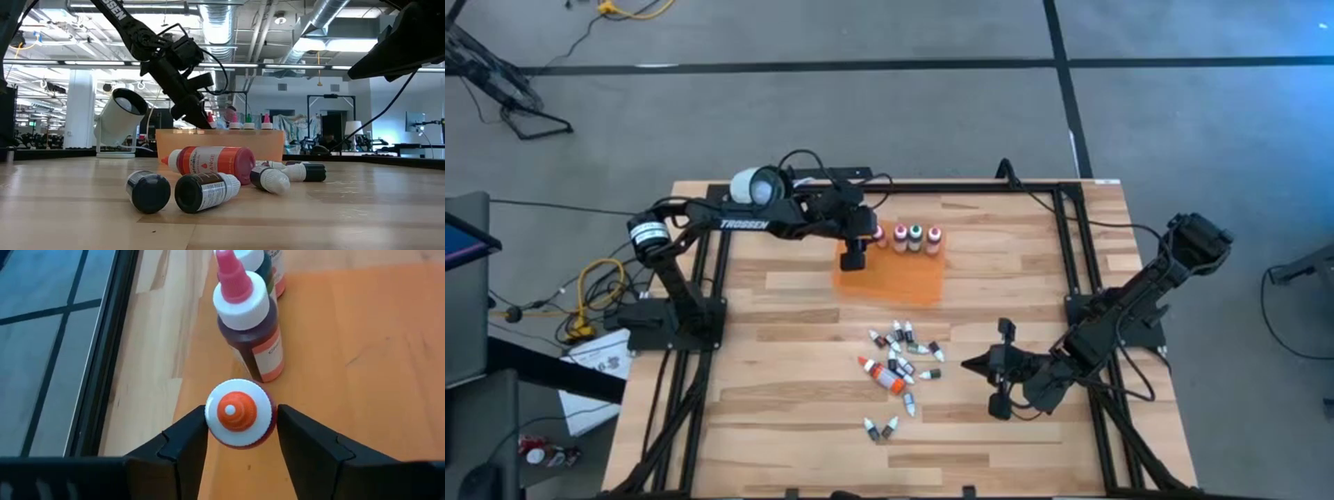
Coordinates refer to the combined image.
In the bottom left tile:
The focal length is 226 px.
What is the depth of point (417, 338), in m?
0.161
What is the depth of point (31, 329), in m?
1.217
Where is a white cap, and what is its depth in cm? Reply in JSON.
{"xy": [216, 423], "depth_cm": 9.3}
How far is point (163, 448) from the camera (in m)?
0.064
